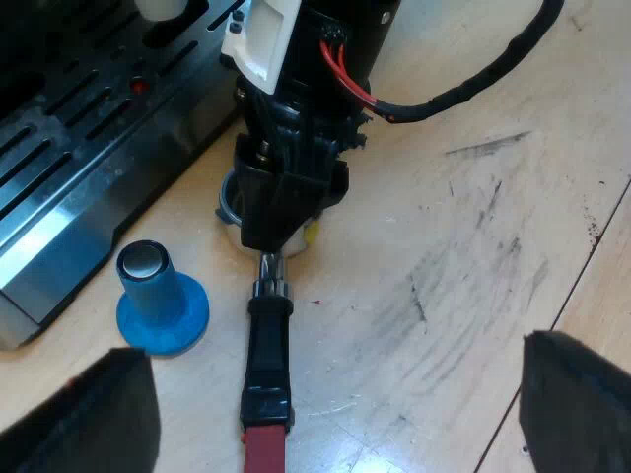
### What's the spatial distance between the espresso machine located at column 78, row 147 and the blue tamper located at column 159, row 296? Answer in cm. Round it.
10cm

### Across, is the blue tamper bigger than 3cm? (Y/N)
Y

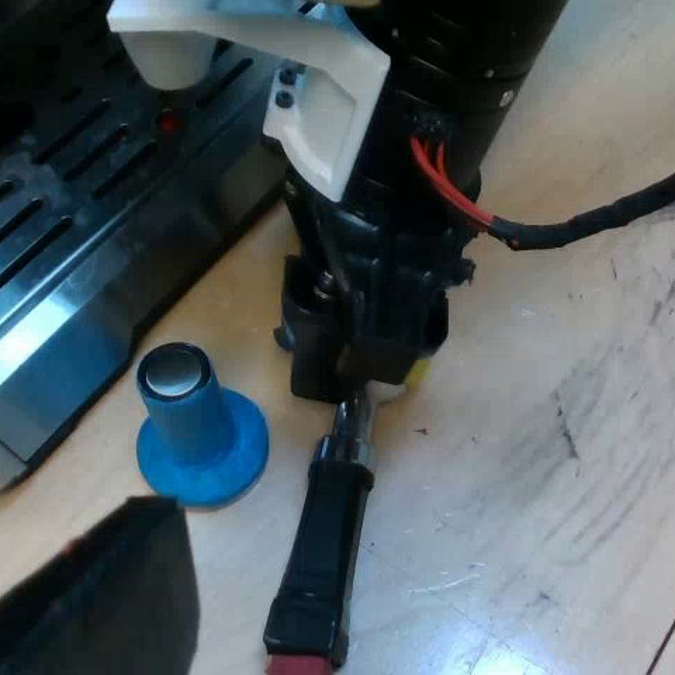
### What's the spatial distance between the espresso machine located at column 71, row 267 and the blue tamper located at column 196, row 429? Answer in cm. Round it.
8cm

